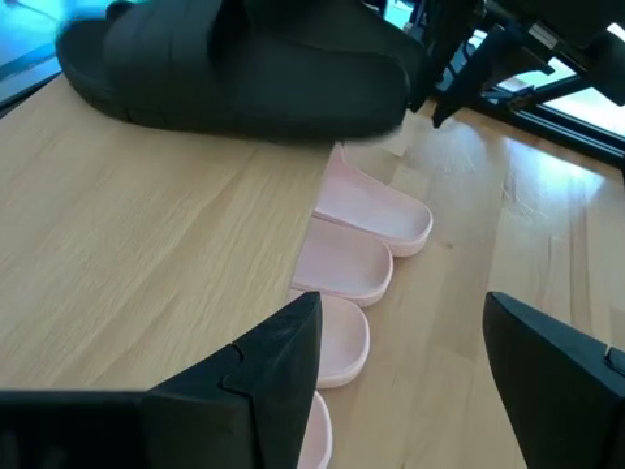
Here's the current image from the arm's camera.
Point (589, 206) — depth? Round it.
56 centimeters.
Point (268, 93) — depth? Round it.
29 centimeters.
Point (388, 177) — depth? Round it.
52 centimeters.
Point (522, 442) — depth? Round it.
7 centimeters.
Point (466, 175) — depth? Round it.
55 centimeters.
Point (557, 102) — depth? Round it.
66 centimeters.
